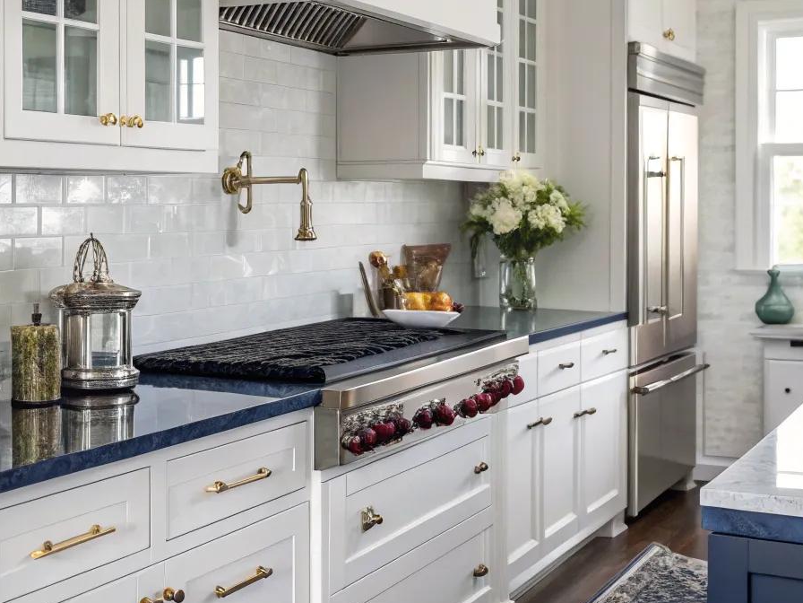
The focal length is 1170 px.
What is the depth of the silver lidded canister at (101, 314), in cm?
256.8
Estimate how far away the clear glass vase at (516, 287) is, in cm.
474.6
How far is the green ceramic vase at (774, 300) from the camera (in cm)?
578.1
